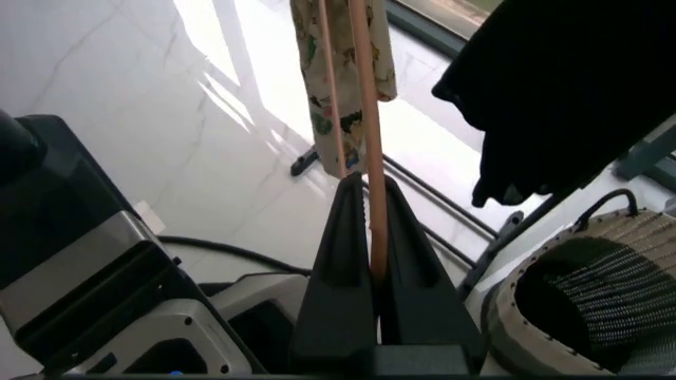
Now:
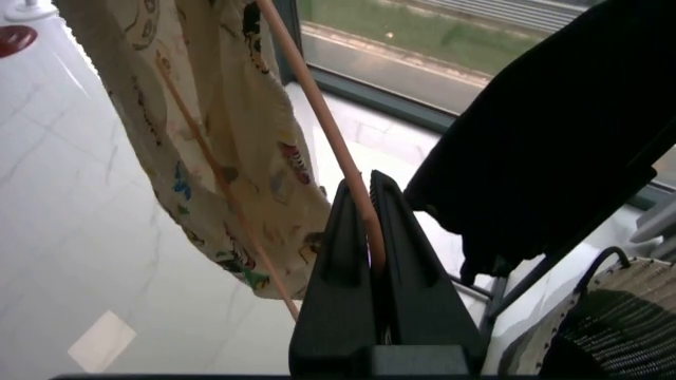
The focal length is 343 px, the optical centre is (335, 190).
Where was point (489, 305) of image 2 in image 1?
[493, 243]
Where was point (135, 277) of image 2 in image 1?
[179, 152]
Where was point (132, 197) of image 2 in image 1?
[184, 84]
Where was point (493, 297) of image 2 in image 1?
[498, 236]
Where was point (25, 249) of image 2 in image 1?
[89, 110]
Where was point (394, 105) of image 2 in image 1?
[449, 43]
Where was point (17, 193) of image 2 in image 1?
[85, 61]
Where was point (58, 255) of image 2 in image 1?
[116, 121]
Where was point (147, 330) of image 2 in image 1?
[183, 197]
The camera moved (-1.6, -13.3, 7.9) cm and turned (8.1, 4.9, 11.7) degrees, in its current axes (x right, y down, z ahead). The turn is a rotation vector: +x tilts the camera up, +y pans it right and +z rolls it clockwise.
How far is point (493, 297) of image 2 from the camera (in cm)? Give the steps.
In image 1: (498, 236)
Lens distortion: small
Without the rotation = (498, 236) rotated by (-8.1, -4.9, -11.7) degrees = (477, 253)
Shift in y = 253 - 297 = -44 px
Pixels from centre = 253 - 190 = 63 px
Depth = (focal length * move down - pixels from centre * move ahead) / shift = (343 * (-13.3) - 63 * 7.9) / (-44) = (-4561.9 - 497.7) / (-44) = -5059.6 / (-44) = 115.0 cm
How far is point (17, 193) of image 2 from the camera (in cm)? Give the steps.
In image 1: (85, 61)
Lens distortion: too large to triangulate
Depth ≈ 139.4 cm
